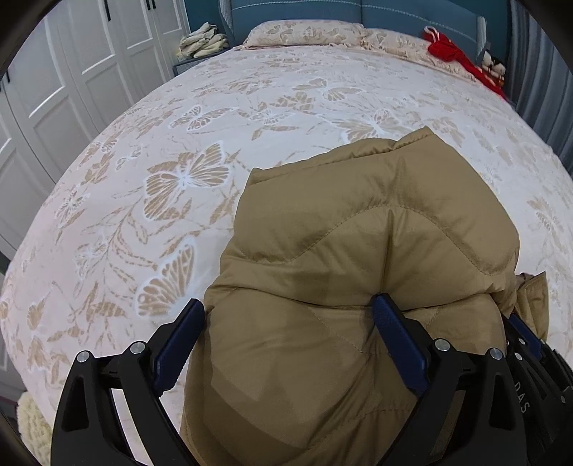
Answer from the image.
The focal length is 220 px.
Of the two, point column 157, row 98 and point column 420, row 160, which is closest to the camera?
point column 420, row 160
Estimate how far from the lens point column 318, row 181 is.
4.2 inches
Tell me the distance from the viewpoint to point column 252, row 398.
3.1 inches
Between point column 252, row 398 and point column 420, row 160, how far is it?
5.5 inches
